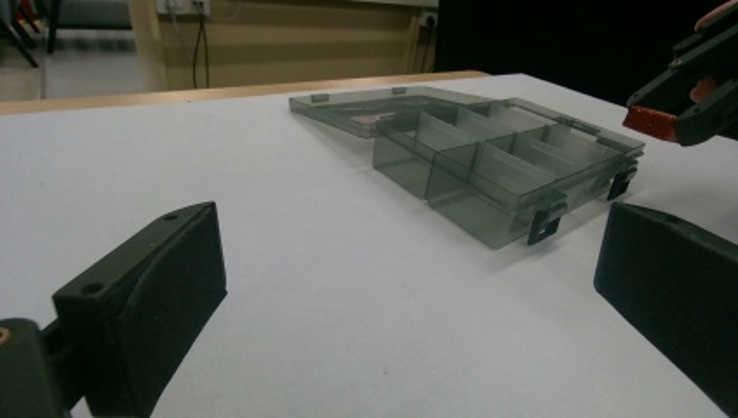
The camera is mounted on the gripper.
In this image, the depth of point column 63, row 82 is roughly 2.335 m.
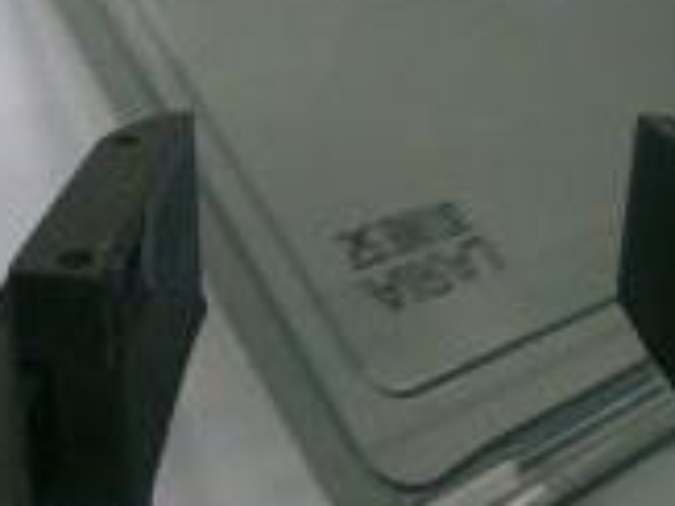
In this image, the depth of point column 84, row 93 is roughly 0.146 m.
